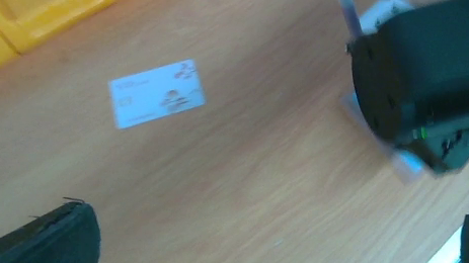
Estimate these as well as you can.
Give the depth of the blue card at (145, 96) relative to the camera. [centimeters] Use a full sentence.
The camera sees the blue card at (145, 96) at a depth of 39.1 cm.
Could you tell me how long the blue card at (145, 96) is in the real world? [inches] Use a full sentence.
Measured along its longest side, the blue card at (145, 96) is about 3.4 in.
